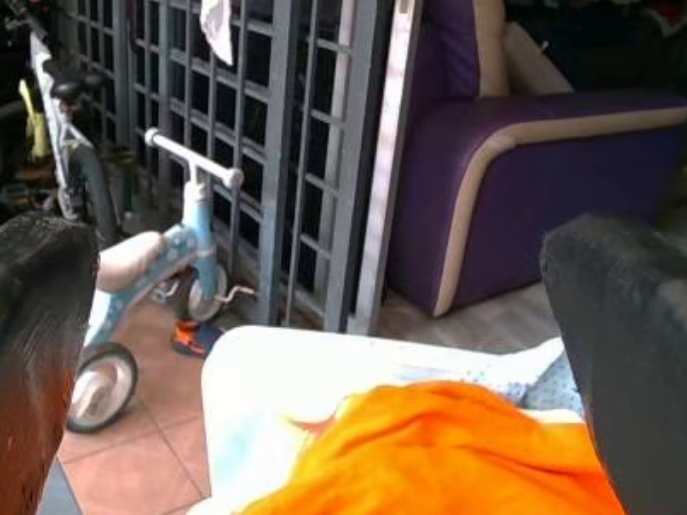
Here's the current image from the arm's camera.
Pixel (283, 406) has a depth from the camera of 471 mm.
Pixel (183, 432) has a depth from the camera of 1259 mm.
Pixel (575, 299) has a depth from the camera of 99 mm.
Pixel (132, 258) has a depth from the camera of 1304 mm.
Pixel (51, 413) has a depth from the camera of 83 mm.
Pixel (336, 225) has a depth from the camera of 1316 mm.
